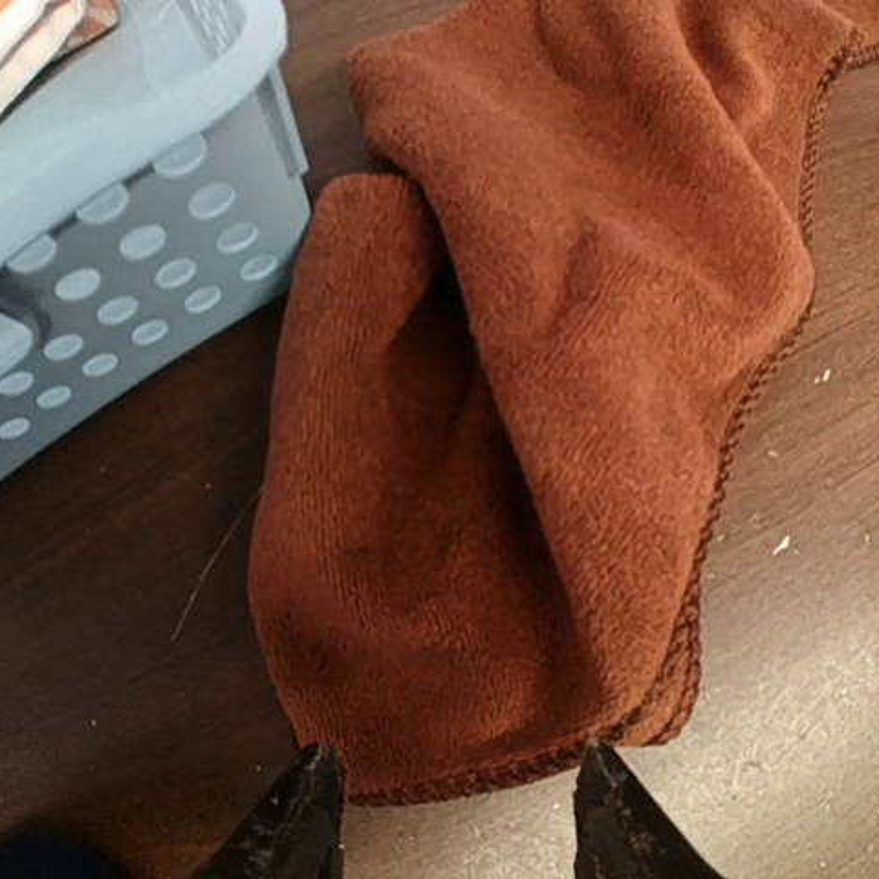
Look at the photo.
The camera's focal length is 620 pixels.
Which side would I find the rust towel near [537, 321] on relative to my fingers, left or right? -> right
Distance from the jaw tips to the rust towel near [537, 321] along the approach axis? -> 4.8cm
